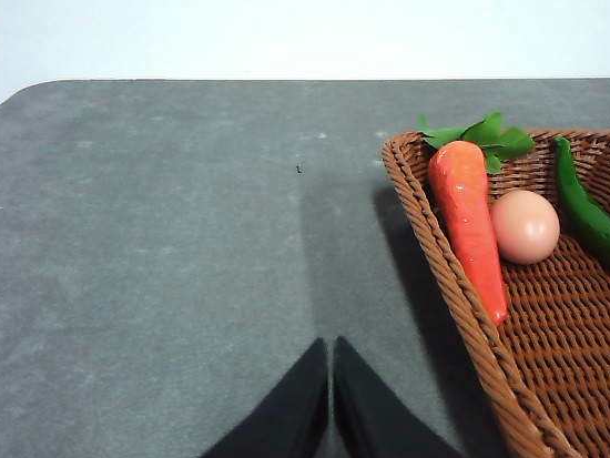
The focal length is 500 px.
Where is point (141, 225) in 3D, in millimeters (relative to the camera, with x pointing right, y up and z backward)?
(-125, 3, -394)

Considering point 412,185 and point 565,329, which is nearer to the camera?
point 565,329

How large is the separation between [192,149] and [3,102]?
285 millimetres

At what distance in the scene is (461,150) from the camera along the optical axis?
1.113 feet

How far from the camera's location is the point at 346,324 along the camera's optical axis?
300mm

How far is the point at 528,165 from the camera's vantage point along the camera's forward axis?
39.1cm

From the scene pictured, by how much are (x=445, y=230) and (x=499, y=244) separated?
0.114ft

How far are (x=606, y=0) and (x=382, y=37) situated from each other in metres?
0.32

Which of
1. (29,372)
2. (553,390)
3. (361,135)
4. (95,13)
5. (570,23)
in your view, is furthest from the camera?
(570,23)

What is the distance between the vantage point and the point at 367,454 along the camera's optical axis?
0.07 meters

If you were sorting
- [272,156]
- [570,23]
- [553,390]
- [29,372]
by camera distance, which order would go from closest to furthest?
[553,390] < [29,372] < [272,156] < [570,23]

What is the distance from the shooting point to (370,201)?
1.397 ft

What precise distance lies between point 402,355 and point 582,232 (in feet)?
0.54

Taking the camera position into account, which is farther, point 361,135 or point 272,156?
point 361,135

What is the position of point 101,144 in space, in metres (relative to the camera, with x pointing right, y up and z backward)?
(-0.204, 0.085, -0.521)

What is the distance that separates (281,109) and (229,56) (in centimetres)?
13.9

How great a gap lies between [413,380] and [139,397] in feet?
0.46

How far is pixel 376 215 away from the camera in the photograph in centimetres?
40.6

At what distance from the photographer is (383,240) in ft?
1.23

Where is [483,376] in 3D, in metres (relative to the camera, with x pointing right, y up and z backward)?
(0.068, -0.057, -0.191)

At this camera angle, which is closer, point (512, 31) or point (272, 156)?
point (272, 156)

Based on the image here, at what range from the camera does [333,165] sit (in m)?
0.48

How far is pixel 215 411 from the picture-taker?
0.820 ft
